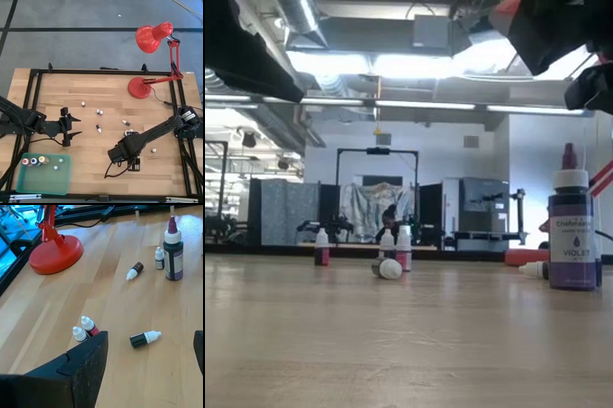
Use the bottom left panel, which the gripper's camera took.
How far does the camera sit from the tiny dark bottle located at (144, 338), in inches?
roughly 10.6 in
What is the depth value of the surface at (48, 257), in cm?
roughly 50.3 cm
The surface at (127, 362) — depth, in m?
roughly 0.270 m
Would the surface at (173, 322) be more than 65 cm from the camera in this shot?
no
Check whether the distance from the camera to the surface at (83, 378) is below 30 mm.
no
